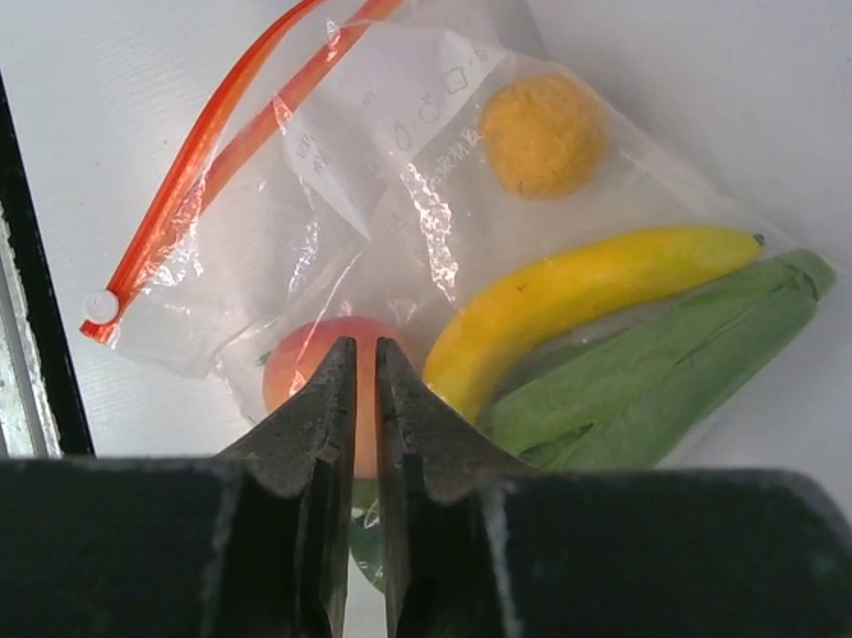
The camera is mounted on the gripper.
(1) Rotate the picture so its left edge becomes the top. Is the yellow banana now above or below the red-orange round fruit at (296, 357)?
Solution: Below
(2) If the arm carries something sideways from the red-orange round fruit at (296, 357) to the yellow banana, which direction does it move across the picture, left or right?
Solution: Right
